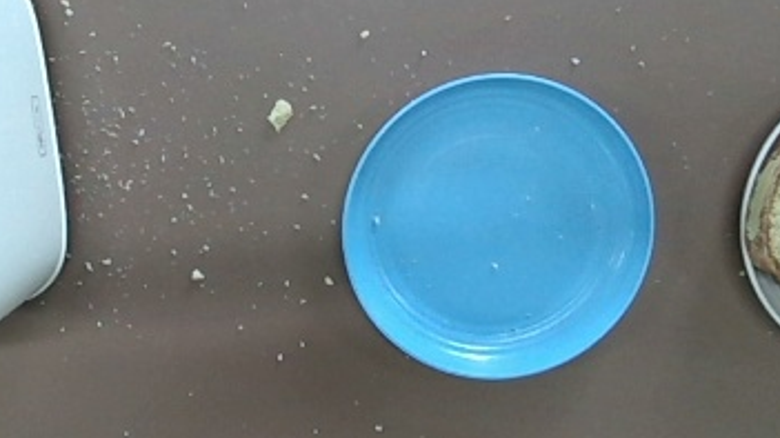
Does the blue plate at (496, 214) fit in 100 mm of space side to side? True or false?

False.

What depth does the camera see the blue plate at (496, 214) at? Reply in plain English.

The blue plate at (496, 214) has a depth from the camera of 56.2 cm.

